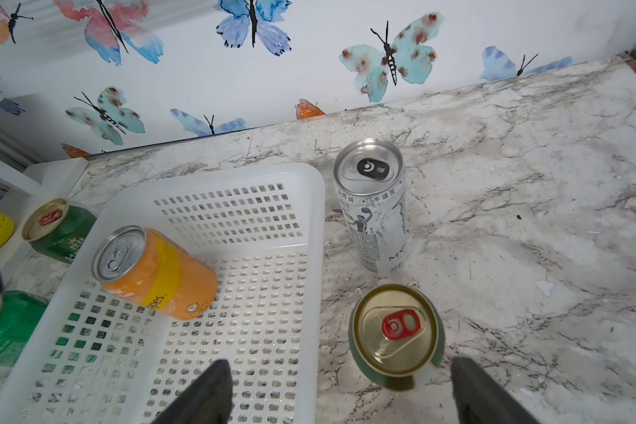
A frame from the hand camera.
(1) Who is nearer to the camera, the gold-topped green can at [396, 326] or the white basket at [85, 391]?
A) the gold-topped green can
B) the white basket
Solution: A
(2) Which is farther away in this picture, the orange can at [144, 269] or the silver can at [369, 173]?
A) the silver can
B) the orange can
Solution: B
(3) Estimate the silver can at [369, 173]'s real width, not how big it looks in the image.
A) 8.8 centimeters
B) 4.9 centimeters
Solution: B
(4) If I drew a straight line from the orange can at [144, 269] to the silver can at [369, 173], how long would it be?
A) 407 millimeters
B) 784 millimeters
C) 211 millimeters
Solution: C
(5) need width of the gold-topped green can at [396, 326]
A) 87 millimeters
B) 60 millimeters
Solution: B
